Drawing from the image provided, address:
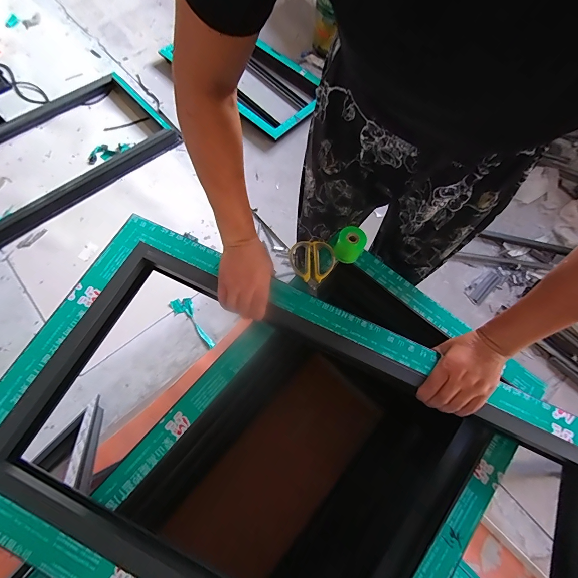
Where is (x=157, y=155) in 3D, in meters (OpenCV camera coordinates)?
(-0.654, -0.664, 1.564)

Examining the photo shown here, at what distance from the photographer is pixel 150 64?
1.843 m

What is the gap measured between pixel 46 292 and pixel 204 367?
2.475 feet

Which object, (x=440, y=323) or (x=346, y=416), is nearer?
(x=440, y=323)

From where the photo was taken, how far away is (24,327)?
125.6 centimetres

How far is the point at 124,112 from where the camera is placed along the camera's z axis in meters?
1.677

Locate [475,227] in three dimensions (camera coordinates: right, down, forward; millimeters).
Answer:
(338, -112, 569)

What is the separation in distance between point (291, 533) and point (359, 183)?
98.9cm

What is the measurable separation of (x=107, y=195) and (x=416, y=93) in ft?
5.085

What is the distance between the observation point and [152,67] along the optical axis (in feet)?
6.013

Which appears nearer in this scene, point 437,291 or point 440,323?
point 440,323

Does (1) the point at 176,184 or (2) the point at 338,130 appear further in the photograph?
(1) the point at 176,184

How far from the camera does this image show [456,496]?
502mm

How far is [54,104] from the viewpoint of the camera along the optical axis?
165.0 centimetres

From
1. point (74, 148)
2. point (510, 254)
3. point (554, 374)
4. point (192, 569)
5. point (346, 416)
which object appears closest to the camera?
point (192, 569)

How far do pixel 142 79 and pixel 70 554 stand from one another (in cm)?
215.9

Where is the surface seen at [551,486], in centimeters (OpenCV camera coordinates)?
(86.7, 65.3, 104.2)

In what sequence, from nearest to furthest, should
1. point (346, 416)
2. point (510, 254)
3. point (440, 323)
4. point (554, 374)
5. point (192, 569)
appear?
1. point (192, 569)
2. point (440, 323)
3. point (346, 416)
4. point (554, 374)
5. point (510, 254)

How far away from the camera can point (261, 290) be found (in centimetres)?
50.3

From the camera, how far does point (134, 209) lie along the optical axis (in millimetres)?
1469

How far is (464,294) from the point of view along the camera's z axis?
4.462 ft

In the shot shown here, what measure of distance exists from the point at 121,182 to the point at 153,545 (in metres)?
1.470

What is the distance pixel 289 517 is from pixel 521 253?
143.7 cm
